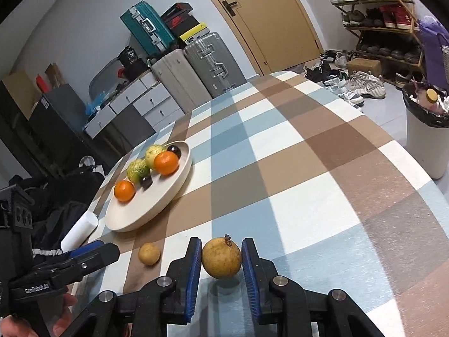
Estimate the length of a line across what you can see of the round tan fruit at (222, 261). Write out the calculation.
Actual size: about 2.9 cm
Opposite edges: (215, 237), (227, 277)
Size in the image = sqrt((227 - 215)^2 + (277 - 237)^2) = 42 px
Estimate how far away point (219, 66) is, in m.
1.691
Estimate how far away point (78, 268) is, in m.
0.136
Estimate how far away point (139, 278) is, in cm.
21.4
